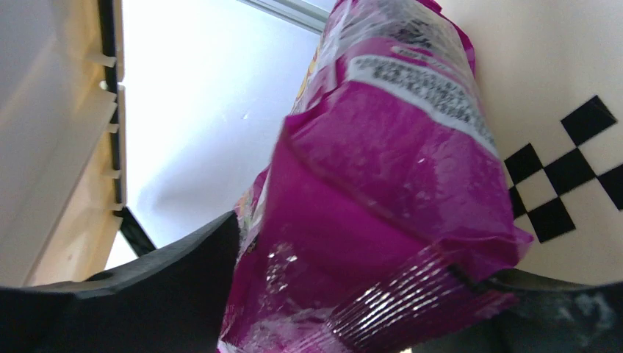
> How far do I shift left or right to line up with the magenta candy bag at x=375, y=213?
1.8 centimetres to the right
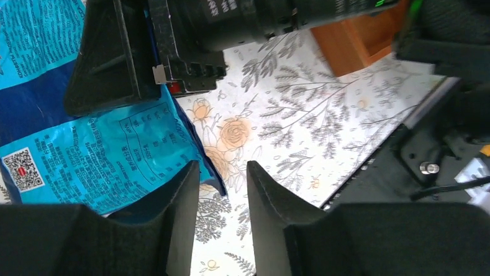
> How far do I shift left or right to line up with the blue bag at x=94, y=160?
8.9 centimetres to the left
